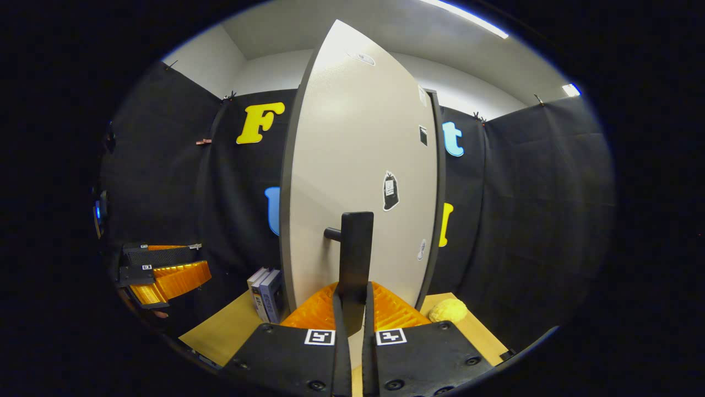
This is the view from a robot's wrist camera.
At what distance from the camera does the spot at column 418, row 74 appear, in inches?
~38.5 inches.
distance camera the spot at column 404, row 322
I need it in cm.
~7.1 centimeters.
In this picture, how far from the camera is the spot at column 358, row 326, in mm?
~121 millimeters.
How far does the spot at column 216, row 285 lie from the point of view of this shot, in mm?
~801 millimeters.
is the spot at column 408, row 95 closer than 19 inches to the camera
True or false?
True.
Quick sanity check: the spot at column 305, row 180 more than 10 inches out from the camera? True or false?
False.
